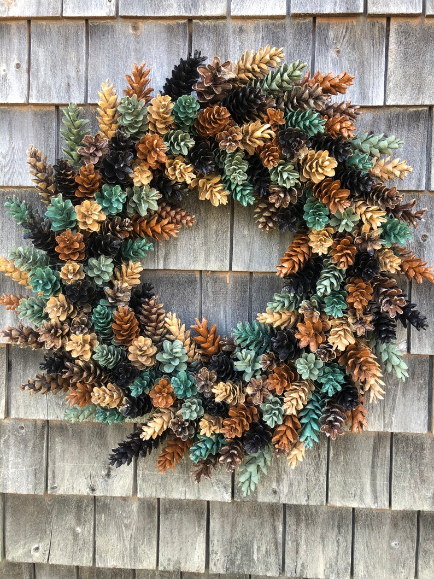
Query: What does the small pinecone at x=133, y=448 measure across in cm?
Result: 3.2 cm
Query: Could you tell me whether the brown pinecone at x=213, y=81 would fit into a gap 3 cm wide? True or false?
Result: false
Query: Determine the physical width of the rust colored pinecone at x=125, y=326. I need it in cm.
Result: 3.7 cm
